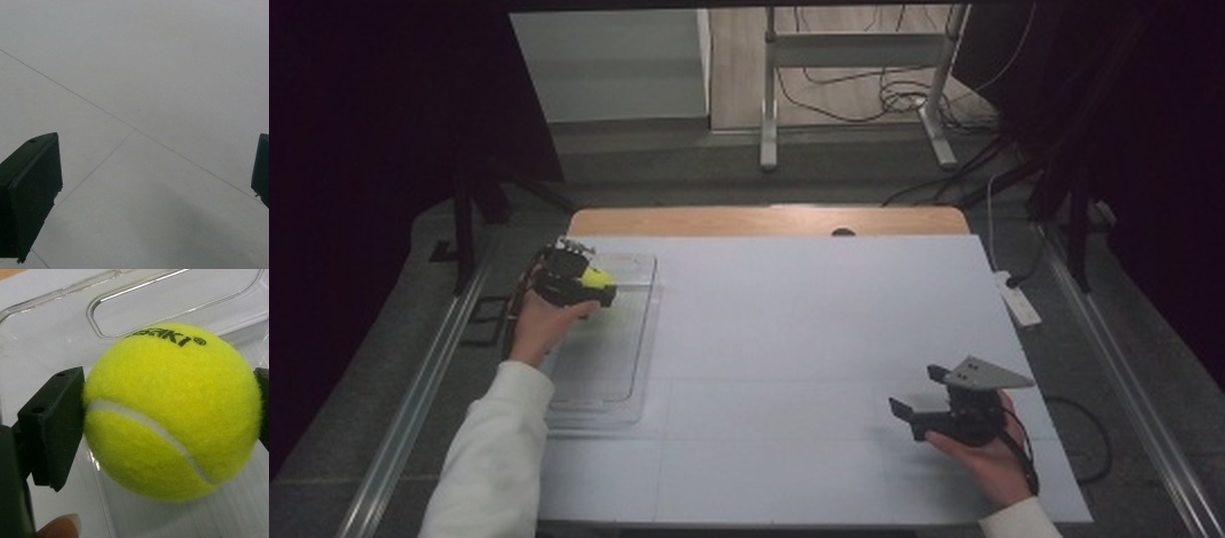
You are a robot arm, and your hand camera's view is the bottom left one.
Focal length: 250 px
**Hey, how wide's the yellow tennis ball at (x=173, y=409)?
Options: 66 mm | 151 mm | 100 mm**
66 mm

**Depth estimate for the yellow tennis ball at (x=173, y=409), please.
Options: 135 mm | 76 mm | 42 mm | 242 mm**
76 mm

